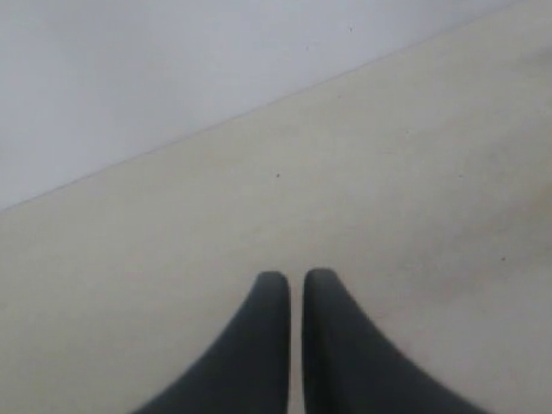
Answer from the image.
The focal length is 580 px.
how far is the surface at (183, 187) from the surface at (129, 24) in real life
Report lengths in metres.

Estimated: 0.176m.

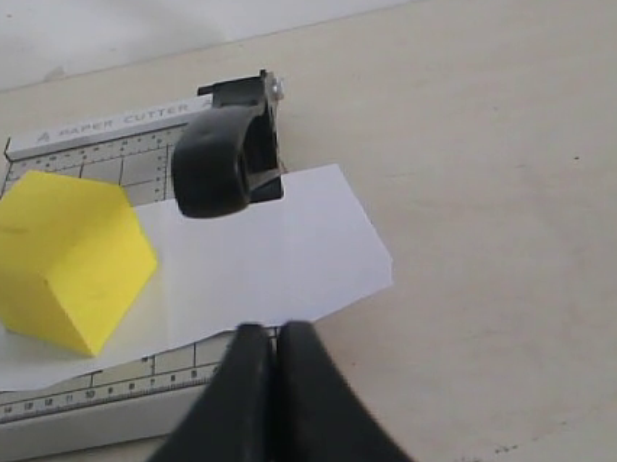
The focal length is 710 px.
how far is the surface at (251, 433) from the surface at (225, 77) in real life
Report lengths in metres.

Estimated: 0.512m.

